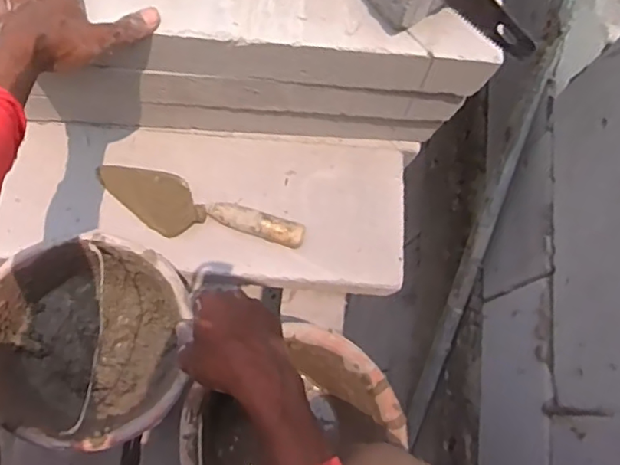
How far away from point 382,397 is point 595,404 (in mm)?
213

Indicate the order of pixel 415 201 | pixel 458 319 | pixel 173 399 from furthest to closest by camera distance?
pixel 415 201 → pixel 458 319 → pixel 173 399

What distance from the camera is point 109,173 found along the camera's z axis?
716mm

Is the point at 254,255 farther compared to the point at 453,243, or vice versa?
the point at 453,243

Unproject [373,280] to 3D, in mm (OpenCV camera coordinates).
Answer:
(81, 65, 762)

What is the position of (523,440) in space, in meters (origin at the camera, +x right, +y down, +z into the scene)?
(0.261, 0.260, 0.734)

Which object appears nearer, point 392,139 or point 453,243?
point 392,139

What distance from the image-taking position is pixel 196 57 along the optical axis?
0.595m

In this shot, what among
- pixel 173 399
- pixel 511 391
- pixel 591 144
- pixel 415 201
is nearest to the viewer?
pixel 173 399

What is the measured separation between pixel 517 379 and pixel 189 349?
47.8 centimetres

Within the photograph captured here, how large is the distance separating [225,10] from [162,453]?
0.569m

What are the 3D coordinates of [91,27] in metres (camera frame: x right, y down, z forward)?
(-0.205, -0.193, 0.501)

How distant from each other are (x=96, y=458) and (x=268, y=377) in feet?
1.359

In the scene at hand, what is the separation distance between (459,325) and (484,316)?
0.216 feet

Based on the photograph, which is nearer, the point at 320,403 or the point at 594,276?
the point at 594,276

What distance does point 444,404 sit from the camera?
98.6 cm

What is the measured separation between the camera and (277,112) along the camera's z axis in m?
0.730

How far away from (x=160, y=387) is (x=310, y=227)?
0.947 feet

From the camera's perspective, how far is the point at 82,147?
74.4cm

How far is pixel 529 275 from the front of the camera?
78.8 centimetres

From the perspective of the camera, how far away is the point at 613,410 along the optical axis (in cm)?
58.4

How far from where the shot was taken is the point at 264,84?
655mm

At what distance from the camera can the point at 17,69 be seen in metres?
0.419
